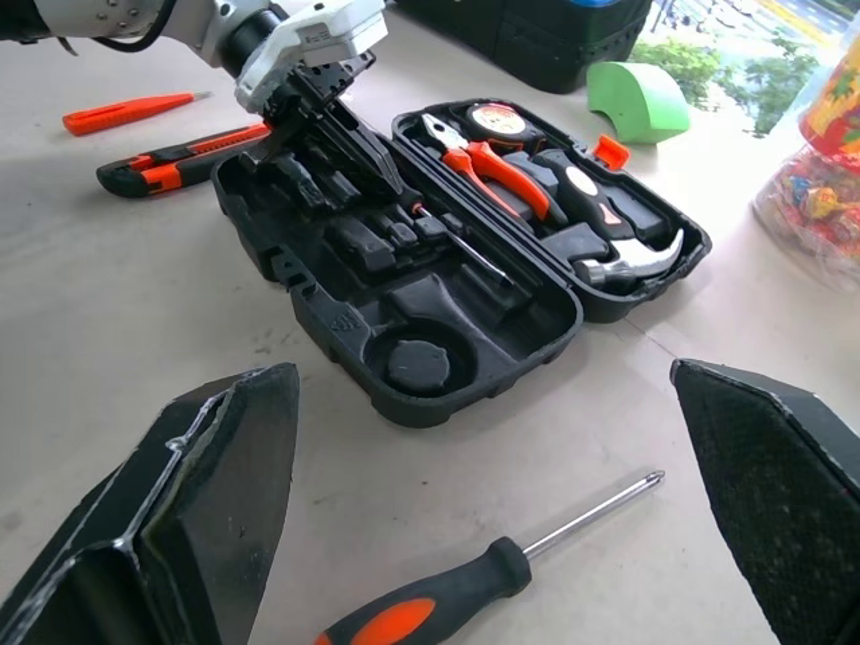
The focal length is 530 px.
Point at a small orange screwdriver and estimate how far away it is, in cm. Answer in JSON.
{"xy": [128, 113], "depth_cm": 41.1}
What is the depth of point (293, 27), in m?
0.28
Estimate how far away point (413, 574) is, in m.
0.23
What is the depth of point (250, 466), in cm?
7.4
